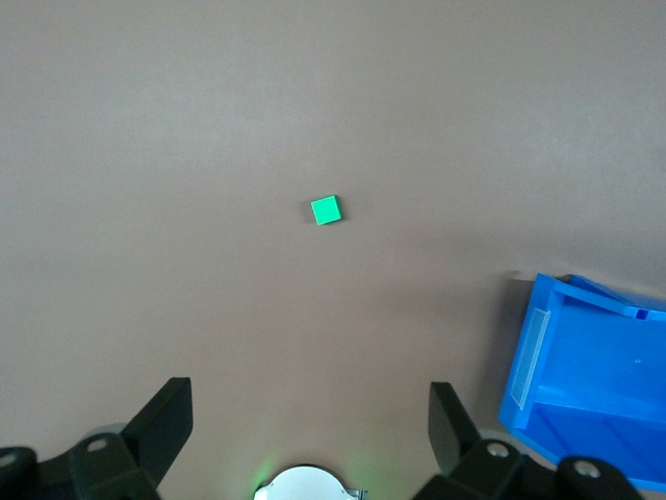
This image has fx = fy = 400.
Prompt: Tell me if the tool tip is pointed at the green cube seen at (325, 208) with no more than 1.5 in of miss. Write 1 for yes and 0 for no.
Response: 0

Prompt: Determine the axial distance between the fingertips and the green cube seen at (325, 208). Report lengths in inches. Use a full sentence.
Response: The approach depth from the fingertips to the green cube seen at (325, 208) is about 16.8 in.

